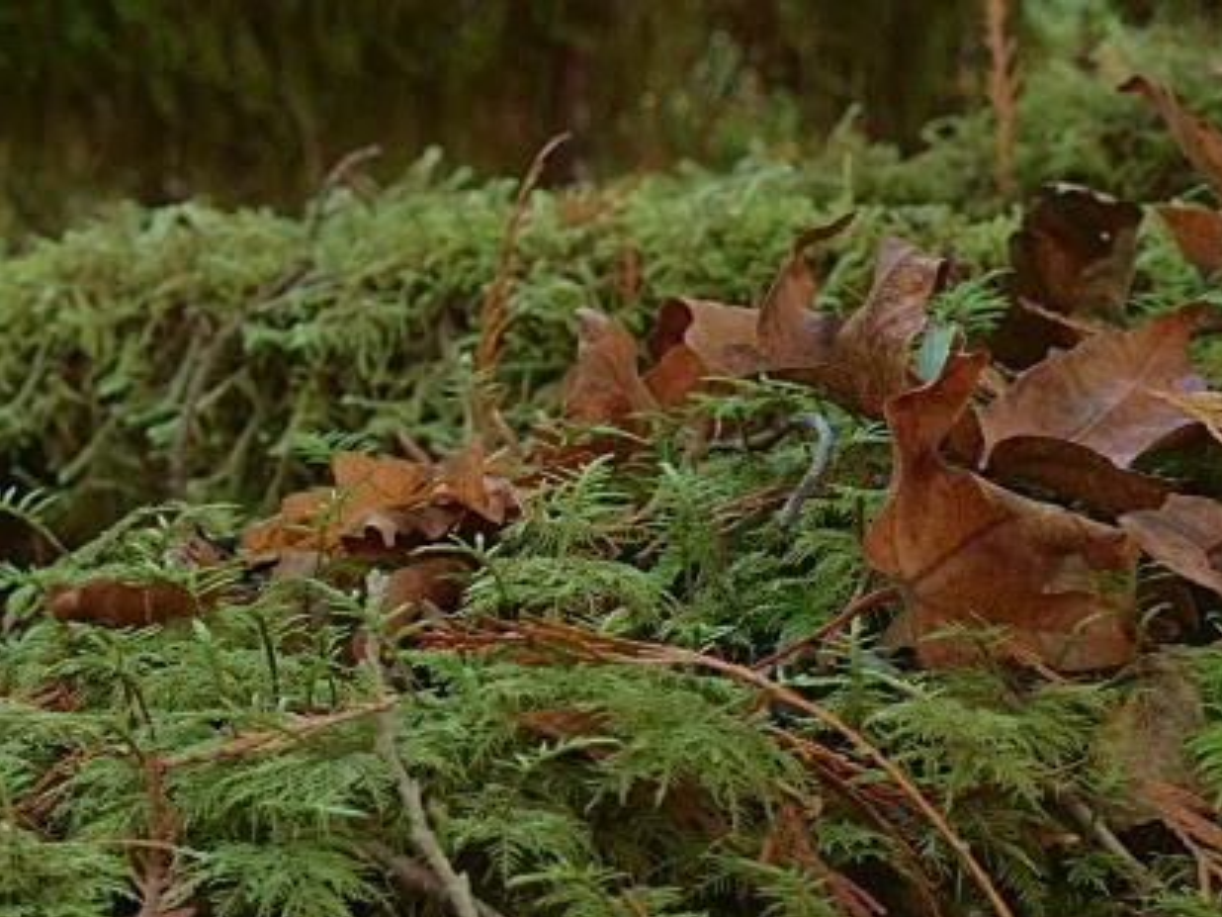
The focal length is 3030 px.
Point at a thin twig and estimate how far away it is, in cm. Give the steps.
Pixel: (496, 316)
Edge pixels: (476, 434), (544, 143)
Span in the image = sqrt((544 - 476)^2 + (434 - 143)^2) = 299 px
Real span: about 10.1 cm
Distance = focal length * real span / span in the image = 3030 * 10.1 / 299 = 102.4 cm
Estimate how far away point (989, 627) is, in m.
0.768
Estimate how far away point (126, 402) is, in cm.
132.0
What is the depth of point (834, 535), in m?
0.822
